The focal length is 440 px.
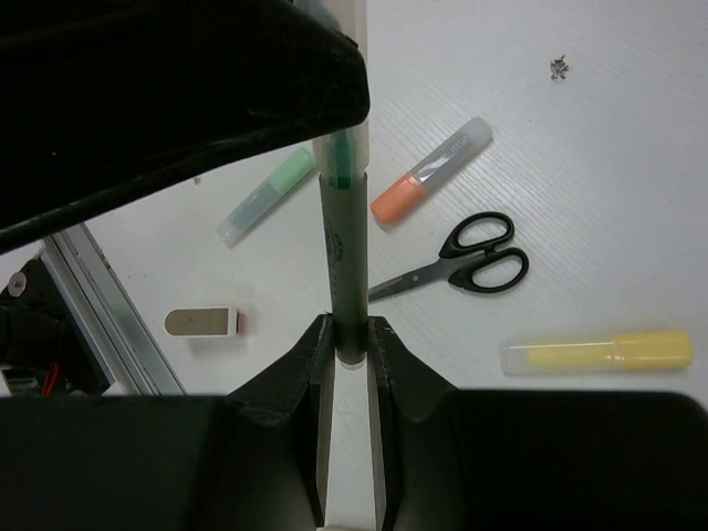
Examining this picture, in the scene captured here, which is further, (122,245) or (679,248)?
(122,245)

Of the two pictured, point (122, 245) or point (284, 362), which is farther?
point (122, 245)

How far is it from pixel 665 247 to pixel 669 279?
2.3 centimetres

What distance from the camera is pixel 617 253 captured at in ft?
1.029

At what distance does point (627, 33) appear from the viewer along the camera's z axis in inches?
13.42

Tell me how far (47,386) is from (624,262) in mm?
564

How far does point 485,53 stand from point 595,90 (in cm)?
9.6

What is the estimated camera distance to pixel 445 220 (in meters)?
0.361

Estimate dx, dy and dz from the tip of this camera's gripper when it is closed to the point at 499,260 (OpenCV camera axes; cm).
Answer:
(11.6, -2.3, 18.9)

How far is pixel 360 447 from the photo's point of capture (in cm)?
34.9

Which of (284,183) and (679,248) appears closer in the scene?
(679,248)

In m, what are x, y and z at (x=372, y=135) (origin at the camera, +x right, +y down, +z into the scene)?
(0.020, -0.117, 0.398)

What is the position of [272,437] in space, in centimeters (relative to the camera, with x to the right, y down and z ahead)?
(-0.8, 1.8, 4.4)

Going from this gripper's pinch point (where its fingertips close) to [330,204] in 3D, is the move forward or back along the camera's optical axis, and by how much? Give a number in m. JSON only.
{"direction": "back", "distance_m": 0.040}

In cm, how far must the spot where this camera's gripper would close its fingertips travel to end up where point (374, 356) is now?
4.5

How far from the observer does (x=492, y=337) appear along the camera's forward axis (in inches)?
13.04

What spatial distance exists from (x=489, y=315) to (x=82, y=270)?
0.446 m

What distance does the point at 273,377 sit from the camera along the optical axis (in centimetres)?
9.0

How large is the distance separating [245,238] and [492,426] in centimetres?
40.8

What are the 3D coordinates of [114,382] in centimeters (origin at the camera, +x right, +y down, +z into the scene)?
(-24.2, 12.2, 44.3)

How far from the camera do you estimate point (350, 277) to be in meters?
0.123

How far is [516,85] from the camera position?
0.363 meters

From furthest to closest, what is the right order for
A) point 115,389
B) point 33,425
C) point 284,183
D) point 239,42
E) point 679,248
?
1. point 115,389
2. point 284,183
3. point 679,248
4. point 239,42
5. point 33,425

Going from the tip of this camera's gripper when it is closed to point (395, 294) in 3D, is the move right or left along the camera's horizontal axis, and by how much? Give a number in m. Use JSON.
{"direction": "right", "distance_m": 0.038}

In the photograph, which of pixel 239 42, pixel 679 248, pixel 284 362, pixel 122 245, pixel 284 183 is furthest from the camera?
pixel 122 245

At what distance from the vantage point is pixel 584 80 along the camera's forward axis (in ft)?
1.132
